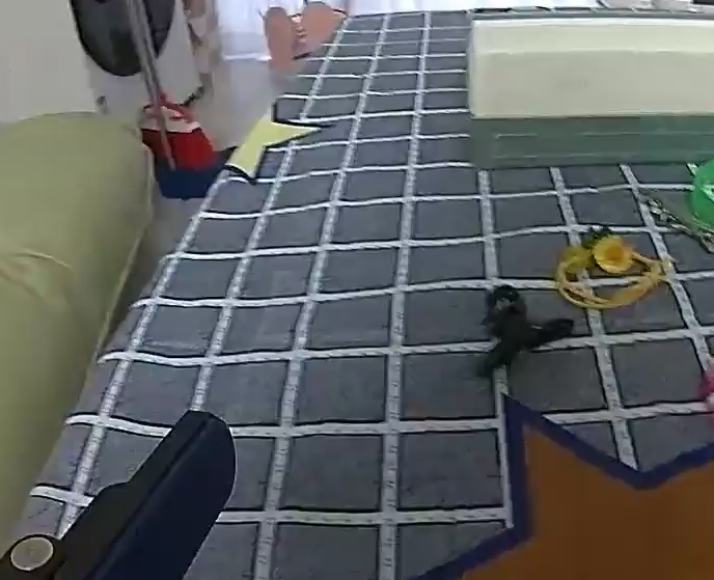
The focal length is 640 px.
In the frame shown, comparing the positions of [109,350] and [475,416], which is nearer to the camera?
[475,416]

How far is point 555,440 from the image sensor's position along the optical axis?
0.220m

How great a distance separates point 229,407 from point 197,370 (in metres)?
0.030

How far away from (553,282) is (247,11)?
6.856ft

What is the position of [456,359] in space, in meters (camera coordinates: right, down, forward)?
(0.040, 0.029, 0.260)

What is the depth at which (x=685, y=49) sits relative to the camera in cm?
47.3

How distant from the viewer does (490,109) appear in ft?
1.379

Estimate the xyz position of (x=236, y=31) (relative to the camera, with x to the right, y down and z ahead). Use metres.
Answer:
(-0.462, -0.896, 2.127)

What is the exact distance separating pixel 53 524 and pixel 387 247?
20.8 centimetres

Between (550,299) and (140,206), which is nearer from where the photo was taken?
(550,299)

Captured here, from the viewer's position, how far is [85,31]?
1.393 metres

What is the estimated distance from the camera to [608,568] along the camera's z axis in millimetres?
179

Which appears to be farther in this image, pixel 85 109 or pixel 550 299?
pixel 85 109

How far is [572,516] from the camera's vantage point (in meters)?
0.196

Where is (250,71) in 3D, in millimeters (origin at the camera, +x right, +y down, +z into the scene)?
(-393, -745, 2127)

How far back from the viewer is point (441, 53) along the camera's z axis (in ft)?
1.735

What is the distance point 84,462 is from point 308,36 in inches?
72.58

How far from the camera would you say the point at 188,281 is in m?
0.332

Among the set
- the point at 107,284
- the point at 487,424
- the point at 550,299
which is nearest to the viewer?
the point at 487,424

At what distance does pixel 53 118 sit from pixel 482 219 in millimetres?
583

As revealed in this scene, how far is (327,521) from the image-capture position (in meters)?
0.213

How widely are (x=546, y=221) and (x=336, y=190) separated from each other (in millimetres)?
126

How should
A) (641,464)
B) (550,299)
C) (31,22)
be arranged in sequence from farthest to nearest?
1. (31,22)
2. (550,299)
3. (641,464)
